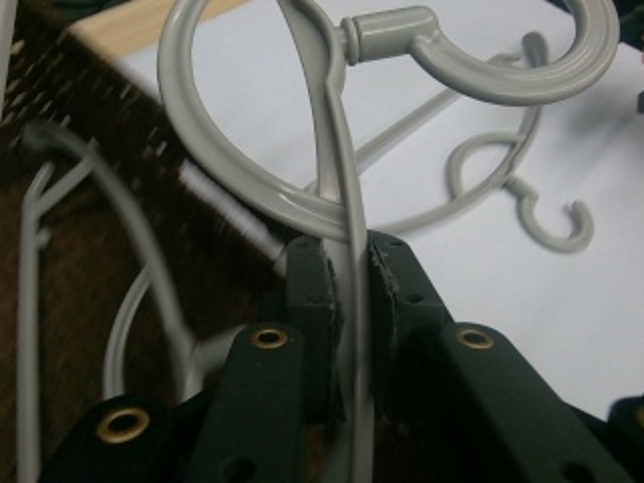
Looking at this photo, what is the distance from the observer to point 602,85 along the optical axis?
52.0cm

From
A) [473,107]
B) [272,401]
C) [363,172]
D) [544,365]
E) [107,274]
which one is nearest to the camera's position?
[272,401]

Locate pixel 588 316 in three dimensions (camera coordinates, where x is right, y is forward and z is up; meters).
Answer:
(0.208, 0.346, -0.059)

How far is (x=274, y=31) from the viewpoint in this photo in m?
0.466

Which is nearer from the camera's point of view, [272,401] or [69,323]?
[272,401]

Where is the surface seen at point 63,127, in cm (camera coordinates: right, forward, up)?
(-19.4, 31.9, 8.5)

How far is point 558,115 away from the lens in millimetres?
476

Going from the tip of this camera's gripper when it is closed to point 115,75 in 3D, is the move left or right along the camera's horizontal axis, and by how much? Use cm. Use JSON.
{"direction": "left", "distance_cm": 11.6}

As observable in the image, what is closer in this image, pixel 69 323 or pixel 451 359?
pixel 451 359

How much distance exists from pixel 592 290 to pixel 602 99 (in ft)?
0.874

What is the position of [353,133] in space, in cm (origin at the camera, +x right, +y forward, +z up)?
(2.8, 40.6, 10.0)

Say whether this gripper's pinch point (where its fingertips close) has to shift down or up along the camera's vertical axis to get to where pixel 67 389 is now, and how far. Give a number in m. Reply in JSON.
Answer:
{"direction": "down", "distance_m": 0.077}

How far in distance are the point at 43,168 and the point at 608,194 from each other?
1.609ft

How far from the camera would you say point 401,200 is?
0.374 m

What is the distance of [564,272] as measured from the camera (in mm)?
365

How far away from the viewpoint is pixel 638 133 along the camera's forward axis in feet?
1.584

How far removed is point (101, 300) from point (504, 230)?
1.039ft

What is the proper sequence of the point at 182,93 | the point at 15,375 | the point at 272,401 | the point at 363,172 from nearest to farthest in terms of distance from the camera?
the point at 272,401 < the point at 182,93 < the point at 15,375 < the point at 363,172

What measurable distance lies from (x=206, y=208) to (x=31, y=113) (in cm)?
17.2

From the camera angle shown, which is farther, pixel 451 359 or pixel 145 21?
pixel 145 21

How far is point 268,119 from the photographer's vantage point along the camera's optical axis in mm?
395

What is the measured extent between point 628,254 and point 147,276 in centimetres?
39.7

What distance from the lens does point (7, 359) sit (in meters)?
0.245

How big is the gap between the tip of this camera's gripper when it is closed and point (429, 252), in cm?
25.0

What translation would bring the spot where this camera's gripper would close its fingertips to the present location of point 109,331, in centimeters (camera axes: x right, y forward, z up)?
(-13.7, 15.0, -4.8)

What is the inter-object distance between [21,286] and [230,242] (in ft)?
0.439

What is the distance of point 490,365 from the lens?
6.3 centimetres
